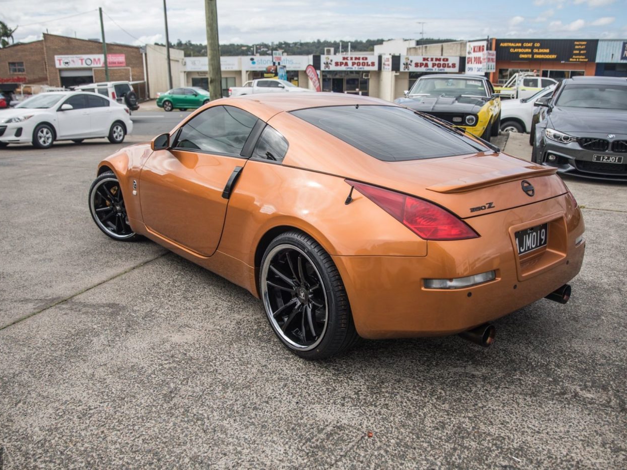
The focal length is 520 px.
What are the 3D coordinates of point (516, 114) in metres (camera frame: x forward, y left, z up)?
(13.86, -5.39, 3.20)

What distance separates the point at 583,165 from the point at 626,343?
205 inches

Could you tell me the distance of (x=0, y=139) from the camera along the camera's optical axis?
40.2ft

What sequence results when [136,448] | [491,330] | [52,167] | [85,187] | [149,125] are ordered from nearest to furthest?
[136,448], [491,330], [85,187], [52,167], [149,125]

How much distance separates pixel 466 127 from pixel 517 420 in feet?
25.0

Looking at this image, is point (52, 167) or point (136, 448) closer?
point (136, 448)

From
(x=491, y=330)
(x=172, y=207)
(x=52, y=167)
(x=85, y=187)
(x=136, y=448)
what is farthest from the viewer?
(x=52, y=167)

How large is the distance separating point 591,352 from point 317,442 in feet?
5.67

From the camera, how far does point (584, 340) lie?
10.2ft

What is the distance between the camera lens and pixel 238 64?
5153cm

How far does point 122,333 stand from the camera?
3.16 m

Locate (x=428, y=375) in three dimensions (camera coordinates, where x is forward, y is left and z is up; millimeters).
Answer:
(2746, -605, -738)

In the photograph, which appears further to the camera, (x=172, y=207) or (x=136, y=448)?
(x=172, y=207)

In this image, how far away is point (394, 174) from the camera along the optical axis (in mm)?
2631

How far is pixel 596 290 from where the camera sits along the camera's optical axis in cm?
384

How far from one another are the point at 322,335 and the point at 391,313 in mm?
429

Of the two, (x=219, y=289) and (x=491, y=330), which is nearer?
(x=491, y=330)

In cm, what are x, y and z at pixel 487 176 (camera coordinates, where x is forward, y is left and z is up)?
(264, -88, 29)

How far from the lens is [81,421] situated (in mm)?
2351

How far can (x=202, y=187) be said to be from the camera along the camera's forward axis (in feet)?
11.3

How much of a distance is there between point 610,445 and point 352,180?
1.62 metres

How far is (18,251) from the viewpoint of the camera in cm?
471

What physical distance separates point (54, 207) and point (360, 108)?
175 inches
